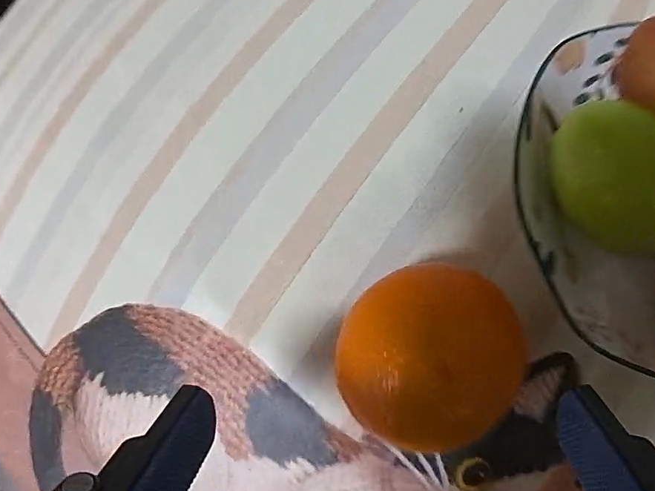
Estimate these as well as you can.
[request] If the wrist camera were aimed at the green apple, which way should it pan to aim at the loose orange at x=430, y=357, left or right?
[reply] Left.
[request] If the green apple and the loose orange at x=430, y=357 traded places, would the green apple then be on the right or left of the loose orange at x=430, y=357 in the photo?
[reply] Left.
